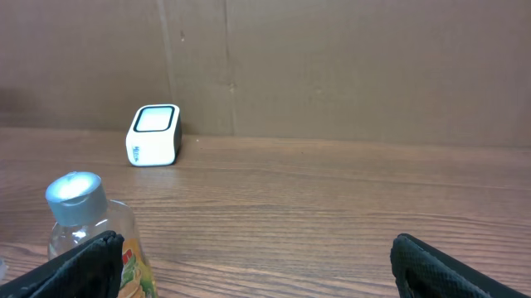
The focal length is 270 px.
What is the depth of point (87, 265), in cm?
7.6
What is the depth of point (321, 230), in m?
0.36
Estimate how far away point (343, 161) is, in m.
0.53
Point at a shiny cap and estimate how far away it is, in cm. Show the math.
Pixel: (76, 199)
Opposite edges: (69, 173), (83, 225)
Span in the image = sqrt((83 - 69)**2 + (225 - 173)**2) = 54 px
Actual span ~ 3.7 cm
Distance from the camera = focal length * actual span / span in the image = 270 * 3.7 / 54 = 18.5 cm
